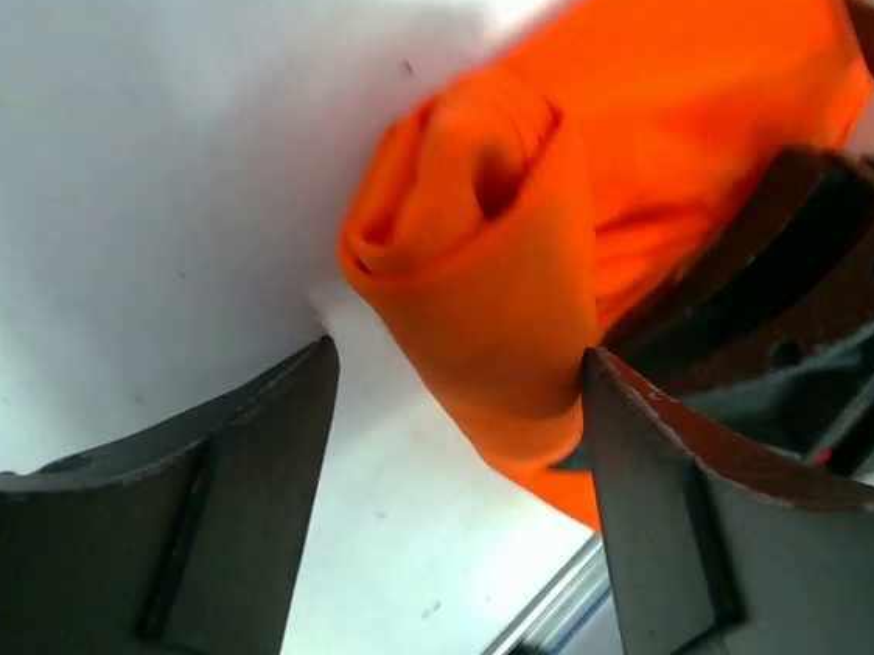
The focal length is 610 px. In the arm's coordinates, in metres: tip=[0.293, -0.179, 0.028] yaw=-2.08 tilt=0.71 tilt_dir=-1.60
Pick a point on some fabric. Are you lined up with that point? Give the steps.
Fabric: pixel (568, 176)
Where the gripper would land, going straight down: (457, 357)
Gap right in the picture ≈ 0.021 m
Gap up in the picture ≈ 0.046 m
Picture right, in the arm's axes = (cos(yaw), sin(yaw)) = (cos(-2.08), sin(-2.08)) = (-0.487, -0.873)
Picture up, in the arm's axes = (-sin(yaw), cos(yaw)) = (0.873, -0.487)
Move = gap right × picture right + gap up × picture up = 0.021 × (-0.487, -0.873) + 0.046 × (0.873, -0.487) = (0.030, -0.041) m
New position = tip + move = (0.293, -0.179) + (0.030, -0.041) = (0.323, -0.220) m
Distance to move = √(0.030² + (-0.041)²) = 0.051 m
Lined up (within 0.02 m)? 0.051 ≥ 0.02, so no
